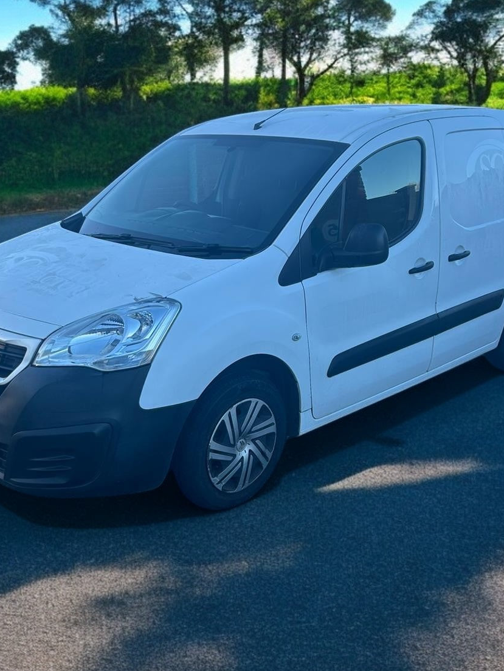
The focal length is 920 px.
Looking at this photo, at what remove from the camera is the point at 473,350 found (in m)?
5.79

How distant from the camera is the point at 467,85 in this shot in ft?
117

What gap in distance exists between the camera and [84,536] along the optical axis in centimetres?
400

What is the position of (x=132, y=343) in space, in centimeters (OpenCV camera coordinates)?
(-50, 3, 383)

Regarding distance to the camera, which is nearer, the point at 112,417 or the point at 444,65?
the point at 112,417

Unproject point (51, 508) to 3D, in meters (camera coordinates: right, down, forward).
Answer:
(-0.92, 0.80, 4.23)

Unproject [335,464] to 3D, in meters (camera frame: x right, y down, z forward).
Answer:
(0.43, 0.67, 4.83)

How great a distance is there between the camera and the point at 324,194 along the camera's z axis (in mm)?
4582

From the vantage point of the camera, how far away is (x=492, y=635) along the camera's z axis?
3.37 meters

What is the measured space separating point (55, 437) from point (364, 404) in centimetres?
183

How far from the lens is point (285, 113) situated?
5.43 metres

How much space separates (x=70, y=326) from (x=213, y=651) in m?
1.44

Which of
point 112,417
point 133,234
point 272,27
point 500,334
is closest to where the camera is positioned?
point 112,417

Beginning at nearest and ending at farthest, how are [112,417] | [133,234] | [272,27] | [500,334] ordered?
[112,417]
[133,234]
[500,334]
[272,27]

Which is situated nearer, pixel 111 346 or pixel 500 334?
pixel 111 346

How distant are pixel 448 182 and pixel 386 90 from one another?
3018 centimetres

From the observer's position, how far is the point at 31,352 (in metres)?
3.79

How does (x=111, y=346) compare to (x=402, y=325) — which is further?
(x=402, y=325)

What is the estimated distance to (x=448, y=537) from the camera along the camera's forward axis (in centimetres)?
409

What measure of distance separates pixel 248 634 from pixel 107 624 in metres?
0.52

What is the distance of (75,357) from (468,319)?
107 inches

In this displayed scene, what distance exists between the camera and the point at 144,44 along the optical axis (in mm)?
26862

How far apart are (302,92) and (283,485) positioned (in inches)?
1162
